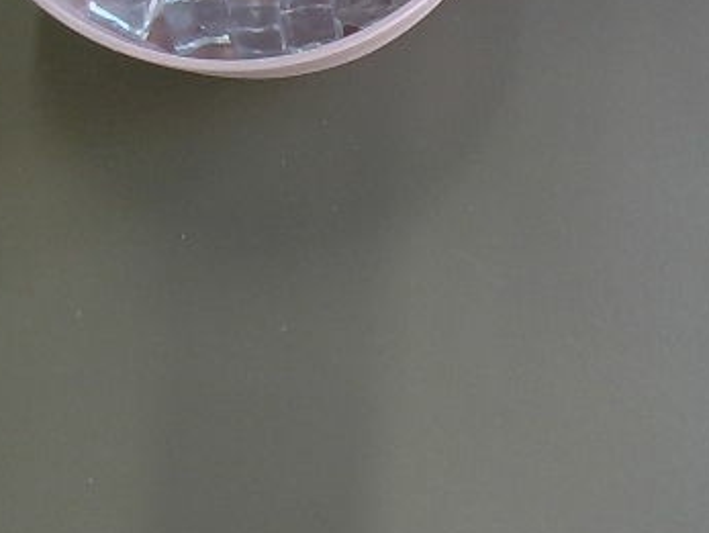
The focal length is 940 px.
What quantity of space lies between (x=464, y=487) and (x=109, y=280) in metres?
0.17

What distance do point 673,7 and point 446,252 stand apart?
141mm

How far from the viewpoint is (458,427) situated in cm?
38.7

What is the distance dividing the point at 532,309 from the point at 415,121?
93 millimetres

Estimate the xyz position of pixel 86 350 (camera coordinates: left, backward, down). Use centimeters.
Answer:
(11.0, -40.8, 3.5)

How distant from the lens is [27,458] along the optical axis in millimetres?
408

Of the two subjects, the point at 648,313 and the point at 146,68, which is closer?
the point at 648,313

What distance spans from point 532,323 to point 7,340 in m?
0.22

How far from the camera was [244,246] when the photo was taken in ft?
1.32

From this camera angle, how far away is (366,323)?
394mm

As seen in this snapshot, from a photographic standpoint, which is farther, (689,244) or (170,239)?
(170,239)

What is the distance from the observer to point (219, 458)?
1.307 ft

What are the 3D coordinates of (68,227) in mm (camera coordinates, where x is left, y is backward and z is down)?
(119, -412, -16)

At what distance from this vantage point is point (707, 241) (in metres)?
0.38

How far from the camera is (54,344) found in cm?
40.9

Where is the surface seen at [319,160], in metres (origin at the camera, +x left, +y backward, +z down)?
(0.014, -0.401, -0.045)

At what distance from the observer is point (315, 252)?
0.40 m

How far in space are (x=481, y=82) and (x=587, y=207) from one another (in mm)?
69

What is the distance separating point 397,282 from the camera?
1.292 feet

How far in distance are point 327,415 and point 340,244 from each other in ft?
0.23

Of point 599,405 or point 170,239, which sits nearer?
point 599,405
